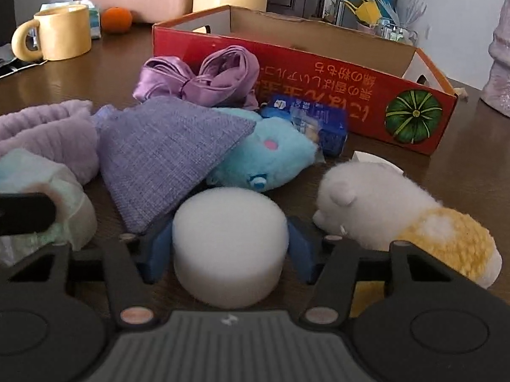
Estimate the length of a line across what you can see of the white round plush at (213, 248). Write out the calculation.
Real size ≈ 5.2 cm
Edges: (174, 248), (287, 248)
Apparent size = 287 - 174 = 113 px
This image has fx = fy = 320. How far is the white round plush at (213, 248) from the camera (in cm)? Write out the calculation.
Depth = focal length · real size / apparent size = 320 · 5.2 / 113 = 14.7 cm
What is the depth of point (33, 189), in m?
0.12
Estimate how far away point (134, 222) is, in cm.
16.7
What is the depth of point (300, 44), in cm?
48.8
